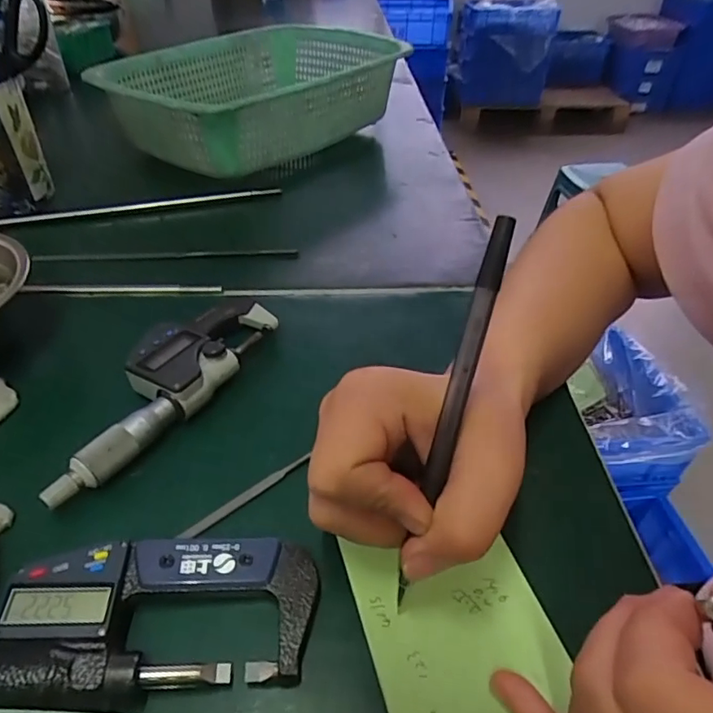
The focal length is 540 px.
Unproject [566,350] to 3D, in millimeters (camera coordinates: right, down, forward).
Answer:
(107, -3, 283)

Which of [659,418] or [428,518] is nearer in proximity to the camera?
[428,518]

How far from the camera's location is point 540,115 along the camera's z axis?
8.201 ft

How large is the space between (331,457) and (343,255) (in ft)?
1.205

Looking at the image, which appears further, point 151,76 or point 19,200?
point 151,76

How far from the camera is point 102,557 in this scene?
197 millimetres

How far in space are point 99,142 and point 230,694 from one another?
76.5 centimetres

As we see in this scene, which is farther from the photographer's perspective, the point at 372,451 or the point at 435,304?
the point at 435,304

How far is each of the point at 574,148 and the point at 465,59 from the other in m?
0.692

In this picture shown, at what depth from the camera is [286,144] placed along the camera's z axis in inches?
19.63

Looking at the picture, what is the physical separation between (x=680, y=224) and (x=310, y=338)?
19.2 centimetres

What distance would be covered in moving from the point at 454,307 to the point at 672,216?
0.415 ft

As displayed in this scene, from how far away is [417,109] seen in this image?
66.7cm

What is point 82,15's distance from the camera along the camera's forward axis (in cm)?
80.4

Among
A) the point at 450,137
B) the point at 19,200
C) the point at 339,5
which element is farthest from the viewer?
the point at 450,137

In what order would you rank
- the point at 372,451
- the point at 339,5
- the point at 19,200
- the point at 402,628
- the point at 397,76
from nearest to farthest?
the point at 372,451 → the point at 402,628 → the point at 19,200 → the point at 397,76 → the point at 339,5

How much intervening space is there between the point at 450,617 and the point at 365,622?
0.032 meters

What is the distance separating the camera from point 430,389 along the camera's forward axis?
197 millimetres

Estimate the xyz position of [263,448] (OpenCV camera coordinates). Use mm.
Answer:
(-46, 46, 264)

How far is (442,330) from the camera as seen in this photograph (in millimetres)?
332

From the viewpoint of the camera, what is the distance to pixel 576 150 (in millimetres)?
2603

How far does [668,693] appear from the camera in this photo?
127 mm

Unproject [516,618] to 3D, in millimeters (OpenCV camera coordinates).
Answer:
(60, 98, 203)
